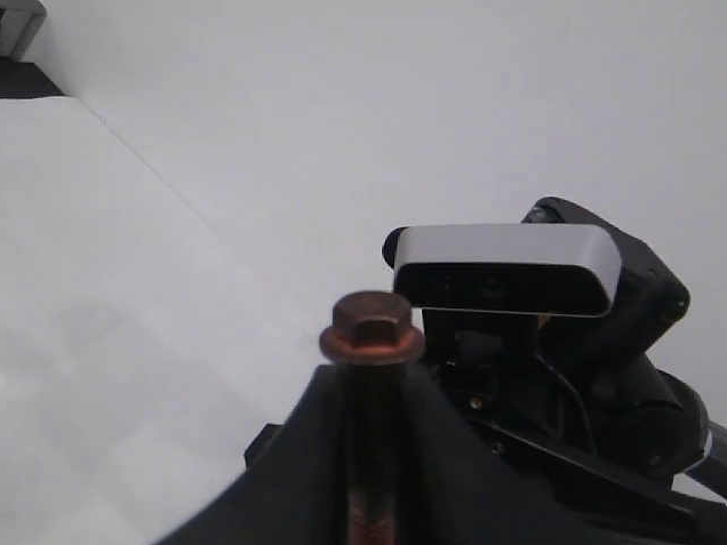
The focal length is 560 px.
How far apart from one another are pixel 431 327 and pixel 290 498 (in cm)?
16.0

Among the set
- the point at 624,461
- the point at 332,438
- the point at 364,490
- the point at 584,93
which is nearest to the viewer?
the point at 332,438

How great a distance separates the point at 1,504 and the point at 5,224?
271 millimetres

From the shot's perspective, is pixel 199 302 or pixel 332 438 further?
pixel 199 302

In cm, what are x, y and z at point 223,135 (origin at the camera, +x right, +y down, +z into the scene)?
(-18.0, -17.7, 72.1)

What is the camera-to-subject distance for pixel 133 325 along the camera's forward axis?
1.879 feet

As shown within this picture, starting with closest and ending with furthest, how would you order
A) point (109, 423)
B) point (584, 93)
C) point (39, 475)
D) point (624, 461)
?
point (624, 461)
point (39, 475)
point (109, 423)
point (584, 93)

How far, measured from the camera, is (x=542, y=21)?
22.03 inches

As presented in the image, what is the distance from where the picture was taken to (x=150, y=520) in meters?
0.457

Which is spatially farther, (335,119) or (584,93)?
(335,119)

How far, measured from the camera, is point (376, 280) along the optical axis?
0.729 metres

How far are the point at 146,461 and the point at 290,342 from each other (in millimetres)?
273

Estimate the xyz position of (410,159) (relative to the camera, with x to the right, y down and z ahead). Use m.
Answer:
(0.056, -0.133, 0.656)

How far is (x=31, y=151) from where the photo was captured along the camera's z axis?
0.631 meters

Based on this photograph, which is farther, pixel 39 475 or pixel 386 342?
pixel 39 475

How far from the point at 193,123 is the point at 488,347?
0.613 m

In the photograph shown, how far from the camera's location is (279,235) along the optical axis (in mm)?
747

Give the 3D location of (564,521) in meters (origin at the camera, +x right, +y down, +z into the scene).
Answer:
(0.023, 0.028, 0.066)

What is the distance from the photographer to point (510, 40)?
0.576m

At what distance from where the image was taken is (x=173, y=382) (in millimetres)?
562

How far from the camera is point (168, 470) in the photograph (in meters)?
0.497

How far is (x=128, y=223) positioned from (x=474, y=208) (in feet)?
1.329

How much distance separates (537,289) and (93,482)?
1.297 ft
